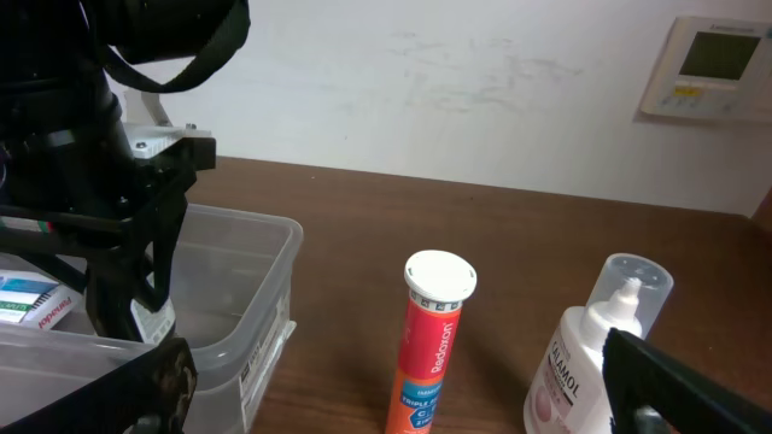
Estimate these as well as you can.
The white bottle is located 7.0 inches from the end effector's fingertips.
